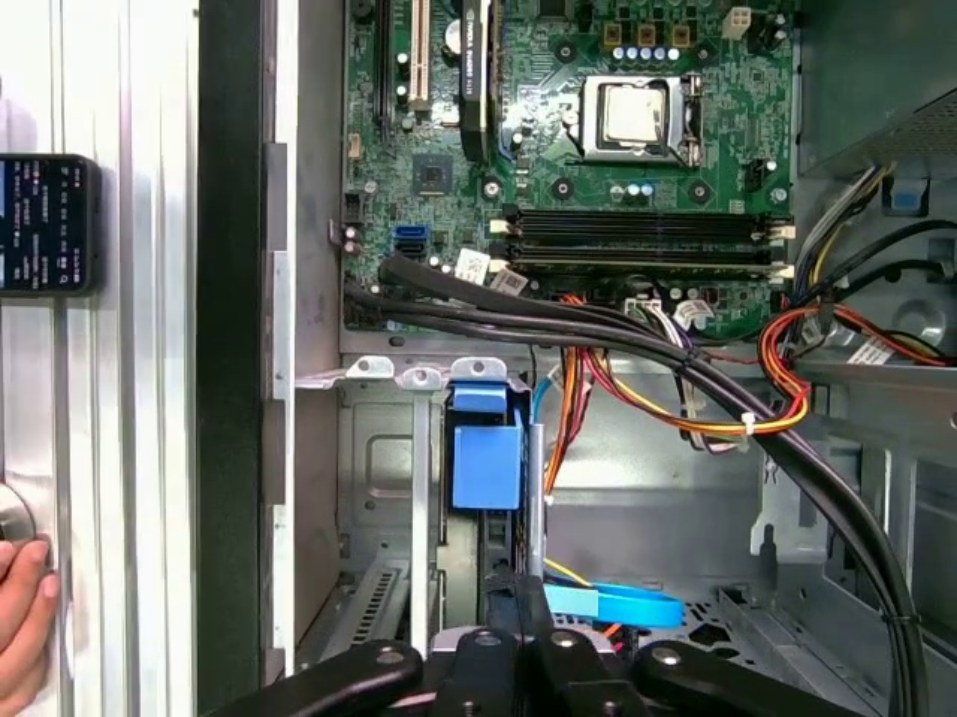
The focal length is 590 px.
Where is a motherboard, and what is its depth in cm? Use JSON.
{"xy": [546, 148], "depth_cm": 32.2}
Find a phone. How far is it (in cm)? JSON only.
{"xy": [48, 190], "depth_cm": 32.8}
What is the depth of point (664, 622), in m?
0.220
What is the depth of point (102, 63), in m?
0.340
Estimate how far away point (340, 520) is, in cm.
33.9
